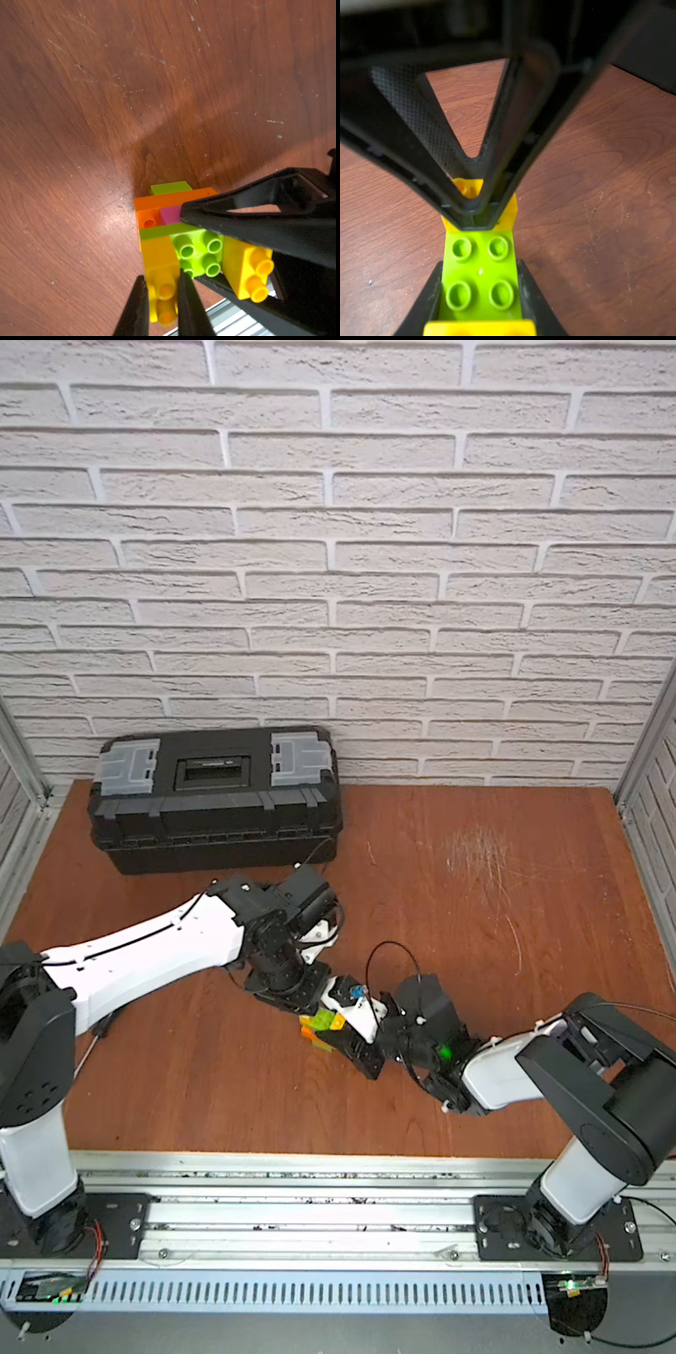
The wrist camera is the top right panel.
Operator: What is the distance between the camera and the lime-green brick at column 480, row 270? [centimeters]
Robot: Approximately 8.1 centimeters.
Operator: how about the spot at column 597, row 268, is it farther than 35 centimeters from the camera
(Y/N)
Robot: N.
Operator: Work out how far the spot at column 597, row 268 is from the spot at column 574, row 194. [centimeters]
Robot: Approximately 5.5 centimeters.
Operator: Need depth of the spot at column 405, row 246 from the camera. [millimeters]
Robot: Approximately 140 millimeters.
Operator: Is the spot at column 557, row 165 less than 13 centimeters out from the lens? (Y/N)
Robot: N.
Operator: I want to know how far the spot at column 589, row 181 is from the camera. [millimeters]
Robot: Approximately 185 millimeters.
